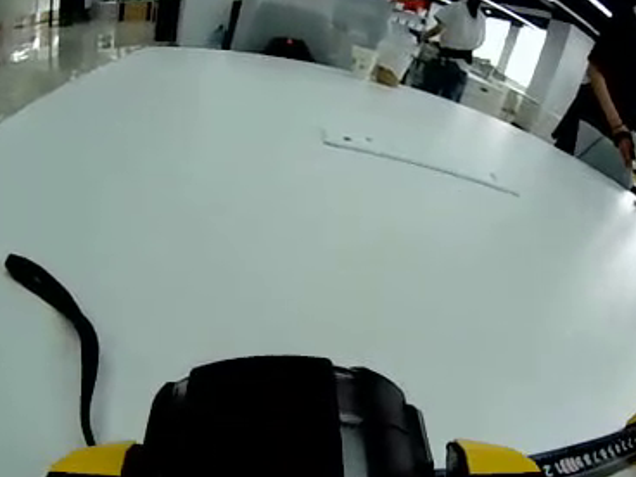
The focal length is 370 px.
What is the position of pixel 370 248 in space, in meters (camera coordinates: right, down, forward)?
(0.041, 0.007, 0.279)

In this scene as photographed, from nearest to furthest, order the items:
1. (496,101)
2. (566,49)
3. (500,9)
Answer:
(496,101)
(566,49)
(500,9)

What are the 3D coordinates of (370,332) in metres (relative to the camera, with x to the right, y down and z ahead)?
(0.031, 0.055, 0.210)

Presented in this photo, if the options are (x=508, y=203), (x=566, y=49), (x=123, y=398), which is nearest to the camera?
(x=123, y=398)

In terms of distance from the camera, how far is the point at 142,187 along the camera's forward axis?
27.9cm

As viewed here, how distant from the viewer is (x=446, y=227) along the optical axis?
33.8cm

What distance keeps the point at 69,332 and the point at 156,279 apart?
0.208 feet

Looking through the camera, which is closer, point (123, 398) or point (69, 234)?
point (123, 398)

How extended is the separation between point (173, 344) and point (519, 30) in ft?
23.381

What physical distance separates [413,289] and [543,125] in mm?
5960

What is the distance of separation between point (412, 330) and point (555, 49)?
6.564 meters

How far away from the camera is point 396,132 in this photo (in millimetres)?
548

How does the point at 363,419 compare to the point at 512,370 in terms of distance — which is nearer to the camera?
the point at 363,419

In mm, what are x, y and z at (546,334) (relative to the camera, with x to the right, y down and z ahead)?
(188, 73, 247)

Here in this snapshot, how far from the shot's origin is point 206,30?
399.3 cm

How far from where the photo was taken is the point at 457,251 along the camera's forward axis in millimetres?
307

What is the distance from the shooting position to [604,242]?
46.8 cm

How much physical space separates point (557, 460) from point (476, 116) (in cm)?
95.7

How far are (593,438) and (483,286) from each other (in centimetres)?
15.3

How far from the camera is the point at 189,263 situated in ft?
0.727

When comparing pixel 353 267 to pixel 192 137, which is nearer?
pixel 353 267

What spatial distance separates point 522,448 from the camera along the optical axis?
0.160 m

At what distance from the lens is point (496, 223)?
379 mm
